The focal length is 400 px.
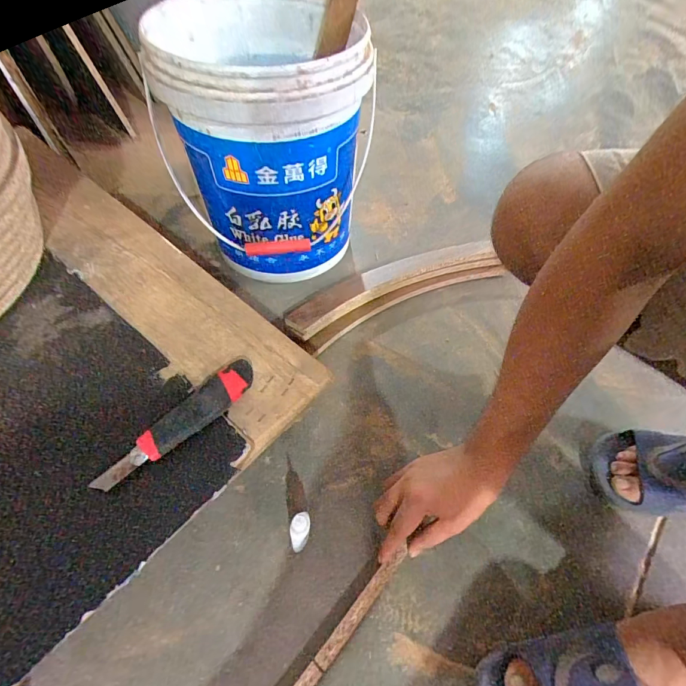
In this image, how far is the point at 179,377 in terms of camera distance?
1.533 feet

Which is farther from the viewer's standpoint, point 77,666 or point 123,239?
point 123,239

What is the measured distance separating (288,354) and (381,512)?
0.716 feet

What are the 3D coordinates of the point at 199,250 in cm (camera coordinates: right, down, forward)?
(-27.0, -17.4, 77.0)

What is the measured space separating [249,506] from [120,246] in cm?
40.6

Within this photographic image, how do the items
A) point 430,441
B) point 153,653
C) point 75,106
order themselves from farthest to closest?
point 75,106 > point 430,441 > point 153,653

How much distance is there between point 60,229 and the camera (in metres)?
0.60

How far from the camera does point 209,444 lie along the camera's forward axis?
1.368ft

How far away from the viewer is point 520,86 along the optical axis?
1261 millimetres

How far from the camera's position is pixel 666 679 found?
0.34 metres

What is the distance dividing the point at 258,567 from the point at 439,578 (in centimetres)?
21.3

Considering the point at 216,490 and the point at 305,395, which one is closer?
the point at 216,490

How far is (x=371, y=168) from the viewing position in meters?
0.88

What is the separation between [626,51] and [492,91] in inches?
27.86

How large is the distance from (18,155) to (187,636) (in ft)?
2.03

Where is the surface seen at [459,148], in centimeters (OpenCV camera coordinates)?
(29.4, -49.1, 102.3)

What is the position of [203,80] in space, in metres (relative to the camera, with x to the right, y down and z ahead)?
(-0.154, -0.289, 0.457)

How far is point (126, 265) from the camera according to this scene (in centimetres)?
56.5

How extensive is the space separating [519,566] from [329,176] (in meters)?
0.58

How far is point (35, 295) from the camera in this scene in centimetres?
51.9

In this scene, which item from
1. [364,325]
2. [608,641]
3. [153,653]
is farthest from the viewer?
[364,325]

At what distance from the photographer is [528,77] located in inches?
52.28

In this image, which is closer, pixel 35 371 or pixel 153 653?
pixel 153 653
